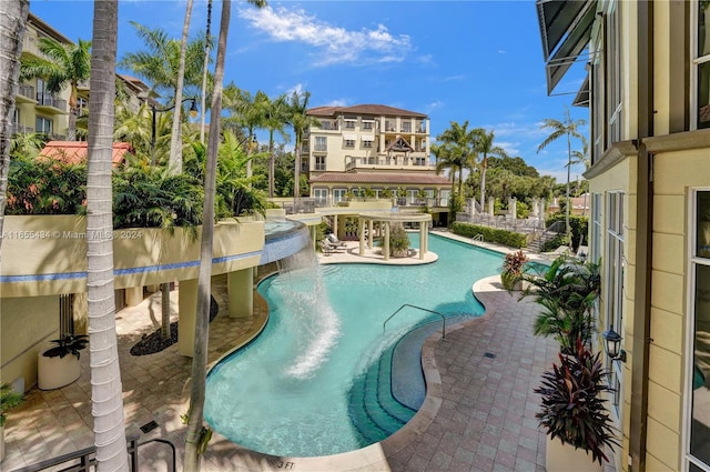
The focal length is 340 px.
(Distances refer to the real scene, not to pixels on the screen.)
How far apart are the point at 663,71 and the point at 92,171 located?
6.24 meters

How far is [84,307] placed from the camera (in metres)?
10.3

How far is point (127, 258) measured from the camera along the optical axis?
6359mm

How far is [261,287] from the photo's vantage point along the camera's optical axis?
1819cm

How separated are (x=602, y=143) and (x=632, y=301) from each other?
18.0ft

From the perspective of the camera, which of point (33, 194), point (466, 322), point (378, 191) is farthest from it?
point (378, 191)

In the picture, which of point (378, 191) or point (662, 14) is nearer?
point (662, 14)

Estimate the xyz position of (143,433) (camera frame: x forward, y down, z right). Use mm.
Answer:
(6254, 3685, -3944)

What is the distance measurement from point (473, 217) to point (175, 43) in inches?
1234

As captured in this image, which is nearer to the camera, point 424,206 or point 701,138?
point 701,138

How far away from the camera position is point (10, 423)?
6.43 metres

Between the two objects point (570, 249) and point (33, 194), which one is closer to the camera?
point (33, 194)

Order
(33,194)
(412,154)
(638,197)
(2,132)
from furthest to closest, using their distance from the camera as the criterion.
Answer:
(412,154) → (33,194) → (638,197) → (2,132)

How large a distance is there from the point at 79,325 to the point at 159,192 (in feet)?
20.3

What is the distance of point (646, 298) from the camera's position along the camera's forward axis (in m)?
3.89

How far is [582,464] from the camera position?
16.1 ft

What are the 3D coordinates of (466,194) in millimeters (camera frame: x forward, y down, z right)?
(54594, -6687, 18164)

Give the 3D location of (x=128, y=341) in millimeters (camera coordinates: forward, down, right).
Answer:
(10258, 3226, -6945)

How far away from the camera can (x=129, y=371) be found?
855cm

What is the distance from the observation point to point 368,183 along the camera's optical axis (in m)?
40.1

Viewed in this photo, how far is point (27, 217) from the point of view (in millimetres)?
5613

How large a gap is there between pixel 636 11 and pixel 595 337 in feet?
23.2

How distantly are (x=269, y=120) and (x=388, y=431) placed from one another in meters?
28.2
